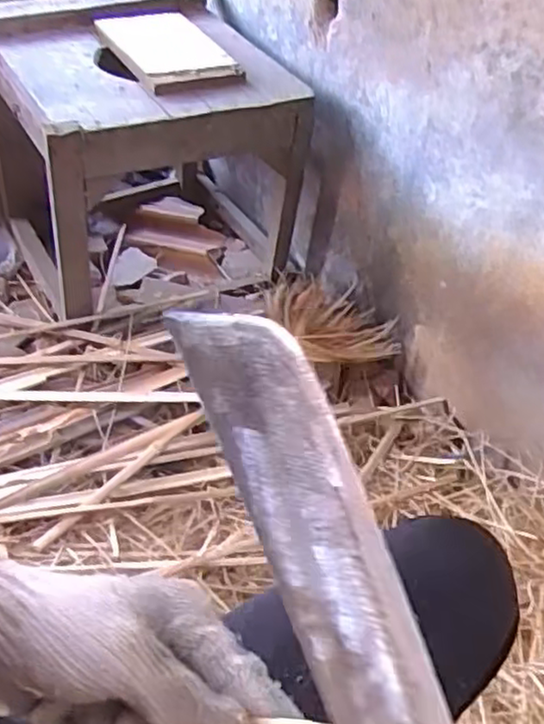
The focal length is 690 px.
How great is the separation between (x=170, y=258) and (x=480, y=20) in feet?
2.934

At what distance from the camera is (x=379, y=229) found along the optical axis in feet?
3.929

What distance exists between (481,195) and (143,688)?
2.813 feet

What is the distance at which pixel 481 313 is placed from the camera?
1036mm

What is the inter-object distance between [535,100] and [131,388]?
71.6cm

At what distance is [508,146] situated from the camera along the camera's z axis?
2.976 ft

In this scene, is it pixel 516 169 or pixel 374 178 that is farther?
pixel 374 178

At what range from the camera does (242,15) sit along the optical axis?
53.77 inches

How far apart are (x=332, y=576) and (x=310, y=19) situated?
1147 mm

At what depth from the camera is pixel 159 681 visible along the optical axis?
0.910ft

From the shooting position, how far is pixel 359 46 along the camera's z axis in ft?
3.495

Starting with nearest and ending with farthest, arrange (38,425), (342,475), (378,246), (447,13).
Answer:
(342,475)
(447,13)
(38,425)
(378,246)

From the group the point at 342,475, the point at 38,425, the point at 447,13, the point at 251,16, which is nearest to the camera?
the point at 342,475

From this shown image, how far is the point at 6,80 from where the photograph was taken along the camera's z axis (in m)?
1.182

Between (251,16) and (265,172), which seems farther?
(265,172)

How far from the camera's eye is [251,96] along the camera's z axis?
1.096 m

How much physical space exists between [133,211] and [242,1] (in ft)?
1.762

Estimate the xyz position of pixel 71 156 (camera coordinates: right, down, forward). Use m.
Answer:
(-0.294, -0.303, 1.000)

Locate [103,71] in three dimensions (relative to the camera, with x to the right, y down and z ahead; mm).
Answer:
(-287, -496, 1158)

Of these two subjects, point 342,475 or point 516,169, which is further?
point 516,169

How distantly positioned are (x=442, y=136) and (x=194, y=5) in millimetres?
684

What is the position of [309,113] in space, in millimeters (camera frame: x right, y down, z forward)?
(62, -408, 1124)

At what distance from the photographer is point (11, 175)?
1479 mm
